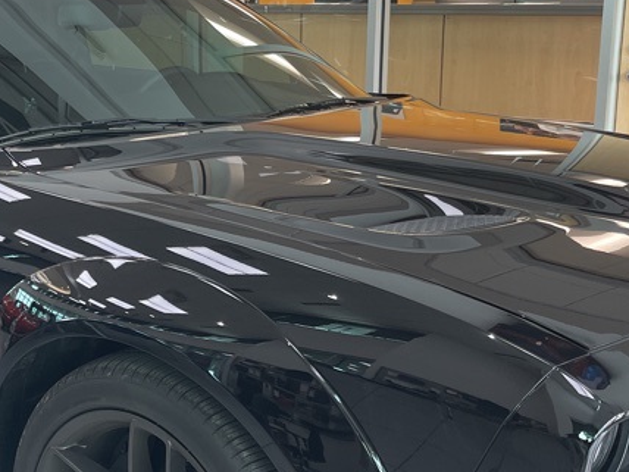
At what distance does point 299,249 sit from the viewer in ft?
5.32

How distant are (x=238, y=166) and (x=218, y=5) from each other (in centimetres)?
105

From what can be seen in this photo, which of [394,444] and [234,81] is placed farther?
[234,81]

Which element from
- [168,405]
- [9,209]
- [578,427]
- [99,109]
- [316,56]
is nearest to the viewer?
[578,427]

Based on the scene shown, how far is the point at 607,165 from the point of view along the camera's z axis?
2156 millimetres

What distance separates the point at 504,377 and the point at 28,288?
86 cm

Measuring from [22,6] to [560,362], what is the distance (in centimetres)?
162

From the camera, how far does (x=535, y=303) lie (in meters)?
1.47

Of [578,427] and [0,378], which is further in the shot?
[0,378]

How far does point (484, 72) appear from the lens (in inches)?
259

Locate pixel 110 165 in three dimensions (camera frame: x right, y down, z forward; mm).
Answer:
(-390, -135, 2064)

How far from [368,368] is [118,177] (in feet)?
2.44

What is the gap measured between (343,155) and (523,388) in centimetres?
89

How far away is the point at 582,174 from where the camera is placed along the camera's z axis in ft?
6.72

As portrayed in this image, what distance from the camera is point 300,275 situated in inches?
61.6

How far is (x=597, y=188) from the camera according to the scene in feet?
6.44

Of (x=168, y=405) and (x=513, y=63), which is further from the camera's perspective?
(x=513, y=63)

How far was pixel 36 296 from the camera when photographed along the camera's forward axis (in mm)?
1809

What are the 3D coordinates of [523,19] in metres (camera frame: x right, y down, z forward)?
(1.16, -1.21, 6.32)

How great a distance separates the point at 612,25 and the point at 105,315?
375 centimetres

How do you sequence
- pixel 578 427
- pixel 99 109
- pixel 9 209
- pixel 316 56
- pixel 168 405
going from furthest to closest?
pixel 316 56 > pixel 99 109 > pixel 9 209 > pixel 168 405 > pixel 578 427

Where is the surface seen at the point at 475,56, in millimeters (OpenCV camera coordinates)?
(931, -1050, 6580)

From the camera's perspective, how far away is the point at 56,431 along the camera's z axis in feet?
5.90
